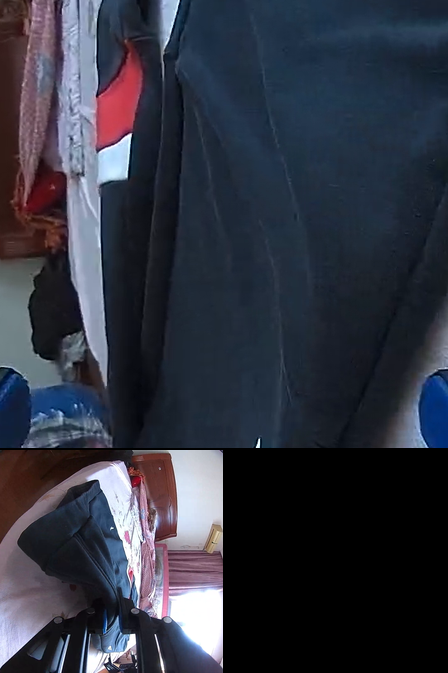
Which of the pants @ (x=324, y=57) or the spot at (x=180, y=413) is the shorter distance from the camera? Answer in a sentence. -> In the comparison between the pants @ (x=324, y=57) and the spot at (x=180, y=413), the closer to the camera is the pants @ (x=324, y=57).
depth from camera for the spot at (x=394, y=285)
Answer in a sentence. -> The estimated depth of the spot at (x=394, y=285) from the camera is 11.5 cm.
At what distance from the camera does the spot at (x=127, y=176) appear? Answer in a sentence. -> In this image, the depth of the spot at (x=127, y=176) is roughly 34.2 cm.
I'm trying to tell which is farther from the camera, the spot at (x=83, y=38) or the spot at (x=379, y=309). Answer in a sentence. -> Checking the spot at (x=83, y=38) against the spot at (x=379, y=309), the farther from the camera turns out to be the spot at (x=83, y=38).
